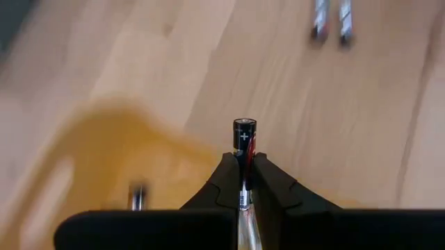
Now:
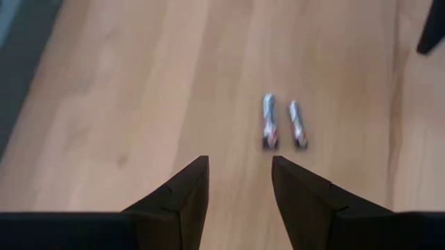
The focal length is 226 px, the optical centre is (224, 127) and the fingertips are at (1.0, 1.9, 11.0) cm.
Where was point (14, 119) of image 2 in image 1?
out of view
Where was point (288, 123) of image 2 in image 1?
[336, 21]
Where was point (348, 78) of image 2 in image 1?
out of view
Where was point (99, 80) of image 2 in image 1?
out of view
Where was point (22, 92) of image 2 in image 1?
out of view
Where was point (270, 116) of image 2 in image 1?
[324, 5]
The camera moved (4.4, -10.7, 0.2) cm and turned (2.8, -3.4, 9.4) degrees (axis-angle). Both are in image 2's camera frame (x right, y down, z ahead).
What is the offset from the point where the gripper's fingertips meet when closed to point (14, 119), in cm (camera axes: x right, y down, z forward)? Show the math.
In image 1: out of view, so can't triangulate
Estimated depth ≈ 23.3 cm
Right of the camera ≈ -22.0 cm
Down from the camera ≈ -0.8 cm
Offset = (right, down, depth) − fingertips = (-22.0, -0.8, 23.3) − (1.0, 1.9, 11.0) = (-23.0, -2.7, 12.3) cm
Between the fingers? no
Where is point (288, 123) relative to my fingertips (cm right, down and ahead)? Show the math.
In image 1: (336, 21)
Lens distortion: small
With the camera's turn undone = (336, 21) rotated by (-2.8, 3.4, -9.4) degrees = (332, 13)
Parallax in y = 13 − 123 = -110 px
Pixels from centre = 13 − 127 = -114 px
Depth = (focal length × move down − pixels from centre × move ahead) ÷ parallax = (226 × (-10.7) − (-114) × 0.2) ÷ (-110) = (-2418.2 − (-22.8)) ÷ (-110) = -2395.4 ÷ (-110) = 21.8 cm
Right of the camera = (x − centre x) × depth ÷ focal length = (288 − 224) × 21.8 ÷ 226 = 6.2 cm
Down from the camera = (y − centre y) × depth ÷ focal length = (123 − 127) × 21.8 ÷ 226 = -0.4 cm
Offset = (right, down, depth) − fingertips = (6.2, -0.4, 21.8) − (1.0, 1.9, 11.0) = (5.2, -2.3, 10.8) cm
Between the fingers? no
